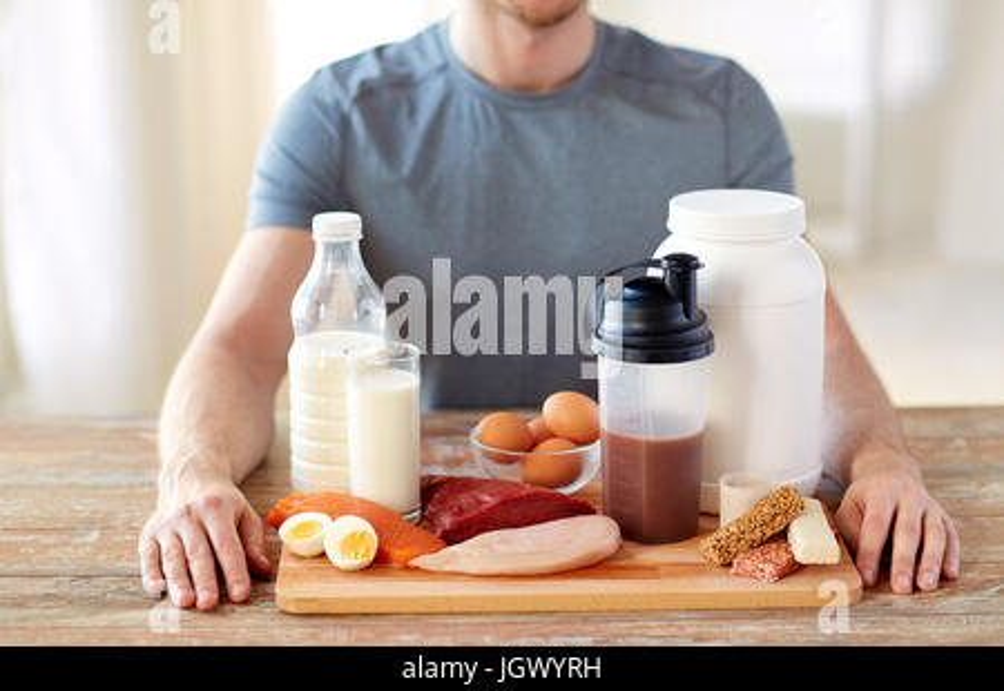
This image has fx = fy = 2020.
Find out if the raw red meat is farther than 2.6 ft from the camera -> Yes
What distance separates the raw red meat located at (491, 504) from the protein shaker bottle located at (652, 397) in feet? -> Straight-line distance, the raw red meat located at (491, 504) to the protein shaker bottle located at (652, 397): 0.5 ft.
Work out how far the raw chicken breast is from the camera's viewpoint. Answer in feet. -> The distance between the lens and the raw chicken breast is 5.1 ft.
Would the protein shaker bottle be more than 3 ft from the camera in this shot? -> Yes
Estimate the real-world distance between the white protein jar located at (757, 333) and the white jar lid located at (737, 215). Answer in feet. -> The white protein jar located at (757, 333) and the white jar lid located at (737, 215) sit about 0.3 ft from each other.
